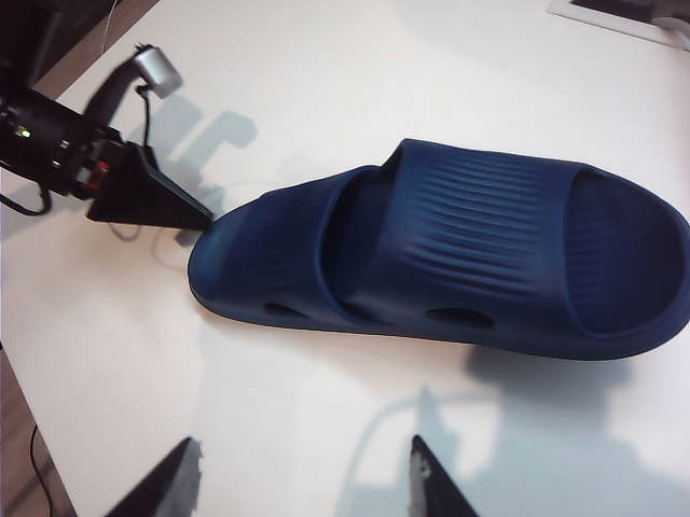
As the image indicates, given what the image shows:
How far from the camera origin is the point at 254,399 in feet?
1.18

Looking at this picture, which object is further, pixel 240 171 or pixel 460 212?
pixel 240 171

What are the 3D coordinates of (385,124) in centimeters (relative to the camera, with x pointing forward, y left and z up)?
(43.6, -3.0, 11.8)

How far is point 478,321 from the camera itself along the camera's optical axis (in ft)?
0.82

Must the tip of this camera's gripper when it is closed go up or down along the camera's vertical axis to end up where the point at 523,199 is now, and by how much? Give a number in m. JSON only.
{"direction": "up", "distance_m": 0.066}

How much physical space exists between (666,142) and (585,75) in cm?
8.6

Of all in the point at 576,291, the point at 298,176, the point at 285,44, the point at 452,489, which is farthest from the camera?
the point at 285,44

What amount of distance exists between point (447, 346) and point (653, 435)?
0.12 meters

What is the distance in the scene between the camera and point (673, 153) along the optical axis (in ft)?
1.08

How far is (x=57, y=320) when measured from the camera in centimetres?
47.5

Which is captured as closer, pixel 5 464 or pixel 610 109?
pixel 610 109

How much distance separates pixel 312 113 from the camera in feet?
1.57

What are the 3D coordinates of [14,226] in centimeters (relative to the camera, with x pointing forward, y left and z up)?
(57.9, 39.6, 3.6)

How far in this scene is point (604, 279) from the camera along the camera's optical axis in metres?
0.24

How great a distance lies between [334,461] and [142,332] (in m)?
0.21

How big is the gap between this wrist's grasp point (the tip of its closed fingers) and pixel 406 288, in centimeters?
15.7

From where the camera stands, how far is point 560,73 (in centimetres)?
39.2

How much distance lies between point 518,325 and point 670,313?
64mm

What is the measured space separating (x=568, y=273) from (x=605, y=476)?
0.380ft

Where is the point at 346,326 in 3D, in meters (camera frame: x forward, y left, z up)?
(0.326, 0.003, -0.047)

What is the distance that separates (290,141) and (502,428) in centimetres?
31.6

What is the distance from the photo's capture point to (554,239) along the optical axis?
0.769 ft

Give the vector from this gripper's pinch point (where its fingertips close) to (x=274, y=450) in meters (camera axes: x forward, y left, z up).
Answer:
(0.239, 0.043, -0.095)

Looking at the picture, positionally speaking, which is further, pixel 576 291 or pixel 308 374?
pixel 308 374

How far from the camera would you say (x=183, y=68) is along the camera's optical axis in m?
0.60

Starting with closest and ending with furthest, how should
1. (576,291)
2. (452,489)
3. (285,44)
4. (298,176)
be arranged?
(452,489) → (576,291) → (298,176) → (285,44)

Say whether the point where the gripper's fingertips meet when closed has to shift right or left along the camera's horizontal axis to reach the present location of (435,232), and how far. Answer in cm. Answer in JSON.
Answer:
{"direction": "right", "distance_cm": 5.0}
